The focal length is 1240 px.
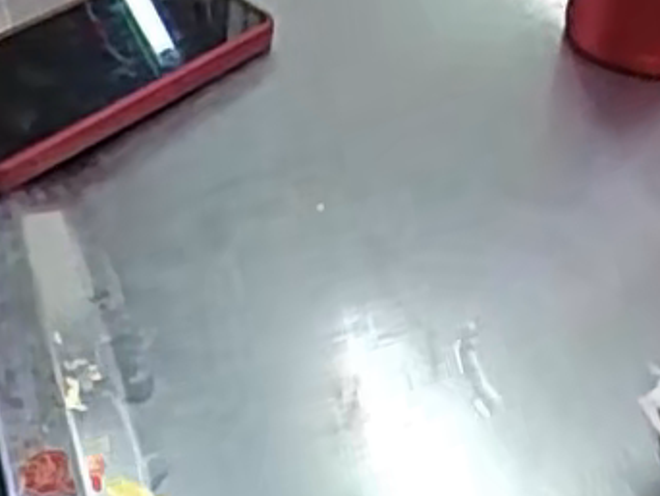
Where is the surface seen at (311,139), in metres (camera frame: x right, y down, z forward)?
(-0.008, -0.047, 0.542)

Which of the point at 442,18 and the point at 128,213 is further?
the point at 442,18

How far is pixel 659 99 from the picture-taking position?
568 millimetres

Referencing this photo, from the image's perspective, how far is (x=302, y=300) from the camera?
0.460m

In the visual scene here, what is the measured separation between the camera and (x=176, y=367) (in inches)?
17.37

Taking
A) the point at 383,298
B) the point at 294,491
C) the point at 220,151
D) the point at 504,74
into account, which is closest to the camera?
the point at 294,491

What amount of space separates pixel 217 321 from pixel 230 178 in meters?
0.080

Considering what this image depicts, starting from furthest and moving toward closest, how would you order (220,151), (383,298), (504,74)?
(504,74)
(220,151)
(383,298)

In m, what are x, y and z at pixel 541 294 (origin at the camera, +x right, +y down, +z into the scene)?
(0.079, 0.017, 0.469)

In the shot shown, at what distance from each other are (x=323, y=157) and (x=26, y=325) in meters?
0.156

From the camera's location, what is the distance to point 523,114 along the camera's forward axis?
564 millimetres

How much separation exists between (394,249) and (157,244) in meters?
0.093

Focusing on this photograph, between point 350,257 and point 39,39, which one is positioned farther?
point 39,39

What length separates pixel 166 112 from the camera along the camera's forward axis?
542 millimetres

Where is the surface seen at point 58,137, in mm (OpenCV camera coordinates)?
(-111, -45, 504)

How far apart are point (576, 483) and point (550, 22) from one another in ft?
0.929

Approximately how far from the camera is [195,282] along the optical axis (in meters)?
0.470

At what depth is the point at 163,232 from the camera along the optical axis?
488 millimetres

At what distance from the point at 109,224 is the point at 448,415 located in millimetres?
160

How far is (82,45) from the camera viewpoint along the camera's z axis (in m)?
0.558

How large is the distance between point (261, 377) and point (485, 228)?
0.120 meters

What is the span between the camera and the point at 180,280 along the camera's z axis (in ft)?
1.543
